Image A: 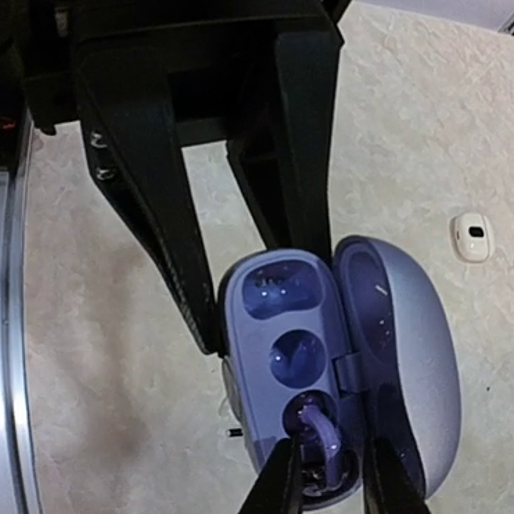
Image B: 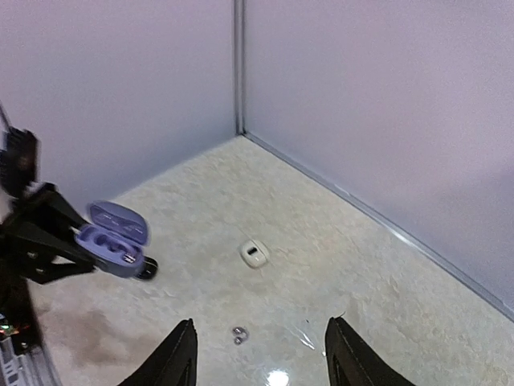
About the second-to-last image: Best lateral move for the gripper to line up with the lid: right.
